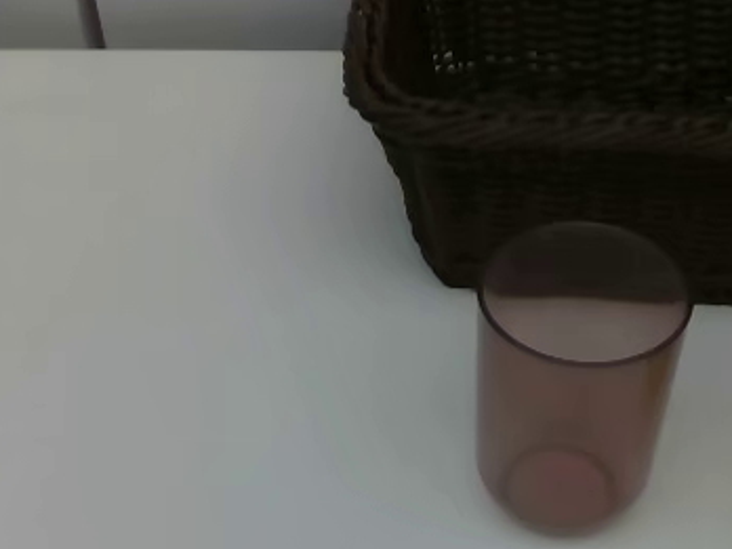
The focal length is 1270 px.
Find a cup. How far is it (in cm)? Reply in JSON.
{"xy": [583, 379], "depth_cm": 38.2}
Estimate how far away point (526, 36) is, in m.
0.61
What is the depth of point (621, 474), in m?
0.43
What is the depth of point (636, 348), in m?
0.39
